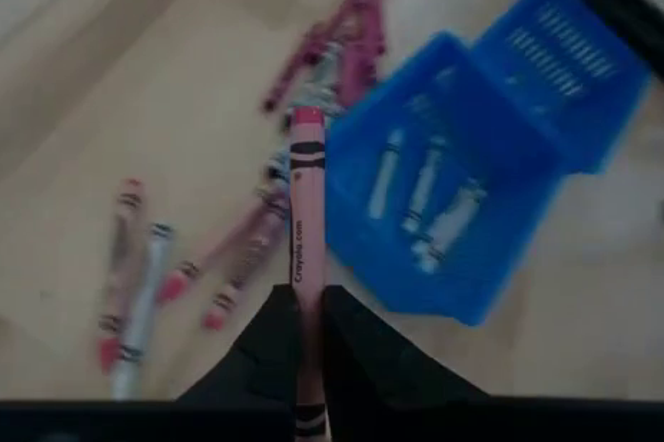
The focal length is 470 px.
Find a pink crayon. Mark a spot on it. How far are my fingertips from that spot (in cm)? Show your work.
Where the fingertips would meet: at (307, 311), depth ≈ 11.0 cm
Pink crayon: at (129, 202), depth ≈ 23.3 cm
Forward = object depth - fingertip depth = 23.3 - 11.0 = 12.3 cm
Right of the fingertips ≈ -7.8 cm
Down from the fingertips ≈ -3.3 cm
Straight-line distance = √(forward² + right² + down²) = √(12.3² + (-7.8)² + (-3.3)²) = 14.9 cm
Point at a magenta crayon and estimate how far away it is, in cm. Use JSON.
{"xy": [308, 132], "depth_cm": 10.4}
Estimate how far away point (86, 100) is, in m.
0.248
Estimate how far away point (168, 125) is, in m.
0.259
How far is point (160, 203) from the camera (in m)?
0.241
